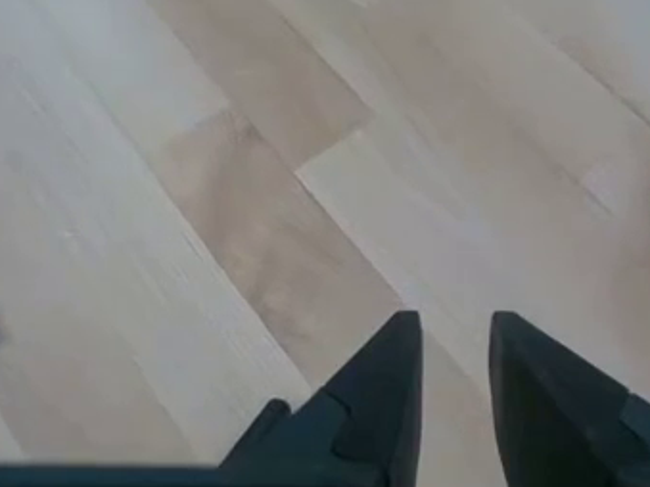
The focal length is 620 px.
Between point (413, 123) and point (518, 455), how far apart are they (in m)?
0.210

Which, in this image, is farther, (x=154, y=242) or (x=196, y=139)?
(x=196, y=139)

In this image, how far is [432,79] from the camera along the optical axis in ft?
0.949

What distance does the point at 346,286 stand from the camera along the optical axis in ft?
0.814

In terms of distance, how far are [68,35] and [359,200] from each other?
170mm

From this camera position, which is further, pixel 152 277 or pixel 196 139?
pixel 196 139

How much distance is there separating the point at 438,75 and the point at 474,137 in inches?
1.49

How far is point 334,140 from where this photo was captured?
27.9 cm

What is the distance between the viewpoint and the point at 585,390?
7.2cm

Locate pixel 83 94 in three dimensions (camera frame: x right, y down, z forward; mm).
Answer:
(-110, -69, 302)

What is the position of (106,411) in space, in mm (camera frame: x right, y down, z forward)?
(-78, 61, 236)

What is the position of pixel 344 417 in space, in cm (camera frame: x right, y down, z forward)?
(0.2, 1.9, 6.8)

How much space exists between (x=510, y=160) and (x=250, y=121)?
0.388ft

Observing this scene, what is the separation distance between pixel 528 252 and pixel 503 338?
0.162m

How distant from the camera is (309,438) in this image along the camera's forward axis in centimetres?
6.4

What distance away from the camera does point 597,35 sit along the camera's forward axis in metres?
0.292

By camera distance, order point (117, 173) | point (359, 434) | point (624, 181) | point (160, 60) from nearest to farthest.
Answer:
point (359, 434) < point (624, 181) < point (117, 173) < point (160, 60)

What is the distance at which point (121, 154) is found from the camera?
28.5 cm

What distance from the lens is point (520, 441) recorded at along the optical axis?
0.282 ft

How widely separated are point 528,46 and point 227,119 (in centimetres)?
14.7

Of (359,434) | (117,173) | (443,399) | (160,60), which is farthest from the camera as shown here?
(160,60)

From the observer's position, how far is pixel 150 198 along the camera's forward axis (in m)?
0.274

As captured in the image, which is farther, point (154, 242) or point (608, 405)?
point (154, 242)
